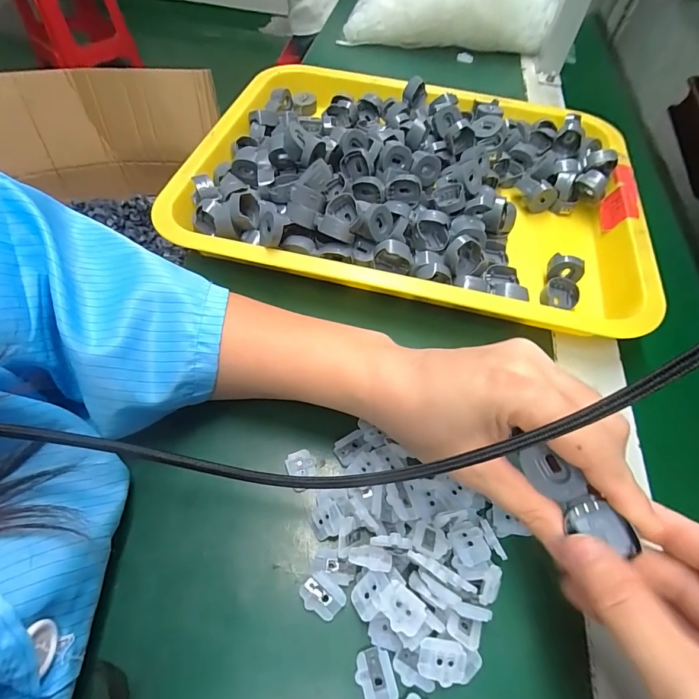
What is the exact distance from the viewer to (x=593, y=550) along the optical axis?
14.9cm

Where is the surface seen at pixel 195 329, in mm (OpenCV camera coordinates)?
(-83, -11, 212)

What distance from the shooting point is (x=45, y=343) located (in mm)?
197

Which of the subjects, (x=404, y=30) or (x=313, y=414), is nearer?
(x=313, y=414)

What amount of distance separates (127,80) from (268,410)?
3.438ft

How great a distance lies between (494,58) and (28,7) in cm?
248.3

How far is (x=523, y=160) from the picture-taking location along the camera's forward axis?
1.275 feet

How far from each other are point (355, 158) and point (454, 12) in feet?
1.141

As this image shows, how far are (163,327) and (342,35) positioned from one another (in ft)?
1.867

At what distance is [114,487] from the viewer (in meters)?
0.203

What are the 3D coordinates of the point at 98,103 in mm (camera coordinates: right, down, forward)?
(-613, -599, 960)

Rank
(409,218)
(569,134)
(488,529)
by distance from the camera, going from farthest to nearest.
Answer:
(569,134) > (409,218) > (488,529)

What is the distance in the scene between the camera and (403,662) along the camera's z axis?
182 millimetres

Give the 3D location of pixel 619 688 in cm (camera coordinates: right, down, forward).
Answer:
(12.7, 15.9, 18.5)

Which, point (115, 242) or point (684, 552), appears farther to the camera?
point (115, 242)

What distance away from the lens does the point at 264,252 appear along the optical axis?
0.932ft

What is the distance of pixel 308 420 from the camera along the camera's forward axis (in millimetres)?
254

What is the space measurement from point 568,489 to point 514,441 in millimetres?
43

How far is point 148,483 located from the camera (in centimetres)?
22.2

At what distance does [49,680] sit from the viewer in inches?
5.94

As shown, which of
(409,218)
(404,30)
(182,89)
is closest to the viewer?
(409,218)

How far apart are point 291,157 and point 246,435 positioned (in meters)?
0.220

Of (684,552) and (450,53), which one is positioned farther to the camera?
(450,53)
